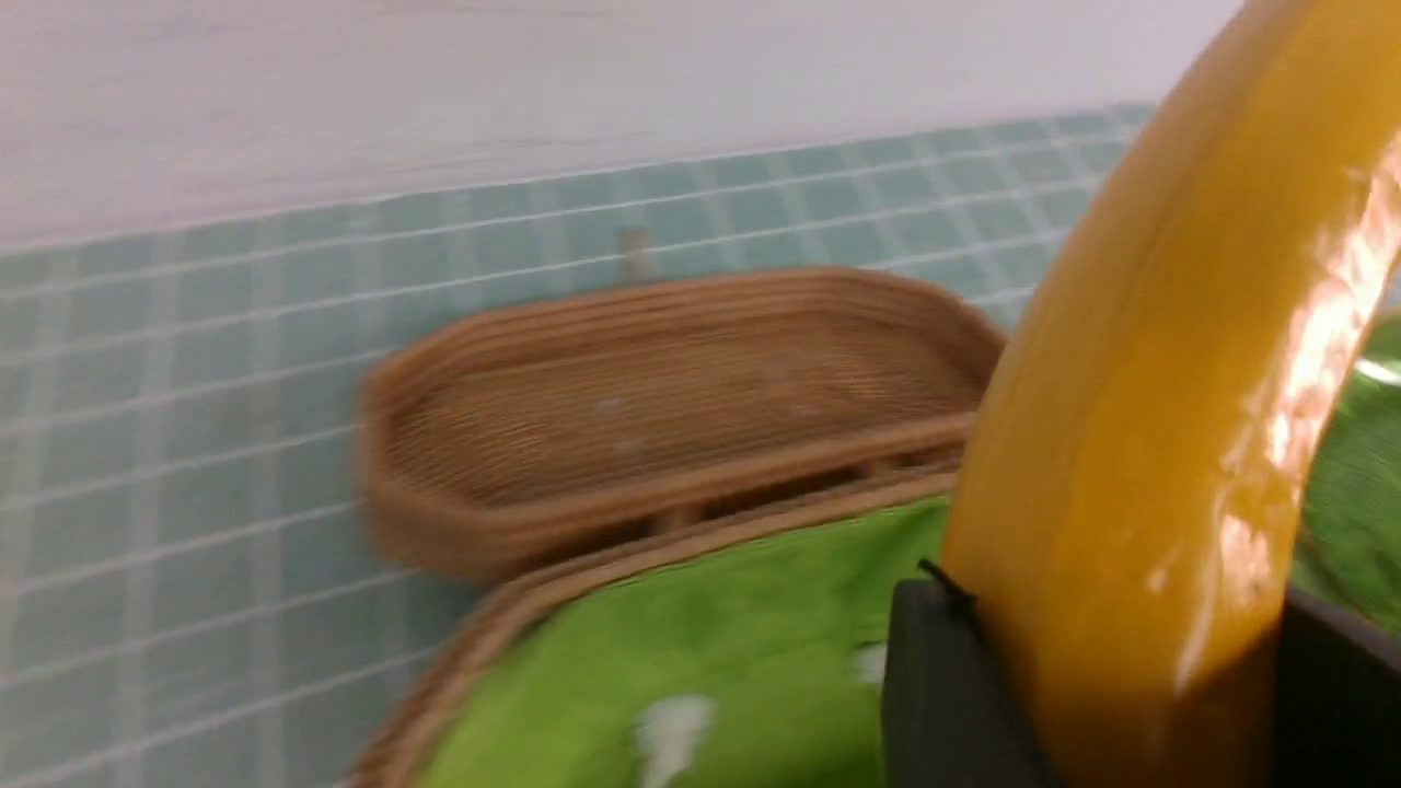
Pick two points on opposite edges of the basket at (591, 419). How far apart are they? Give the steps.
Real size ≈ 29.4 cm
Edges: (364, 482), (980, 314)
Size in the image = √((980 − 364)² + (482 − 314)²) = 638 px
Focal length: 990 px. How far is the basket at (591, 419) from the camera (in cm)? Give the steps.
Depth = focal length × real size / size in the image = 990 × 29.4 / 638 = 45.6 cm
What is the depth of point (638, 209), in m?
0.60
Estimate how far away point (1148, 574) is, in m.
0.09
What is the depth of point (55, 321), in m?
0.51
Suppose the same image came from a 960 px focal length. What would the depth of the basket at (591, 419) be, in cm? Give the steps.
Depth = focal length × real size / size in the image = 960 × 29.4 / 638 = 44.2 cm
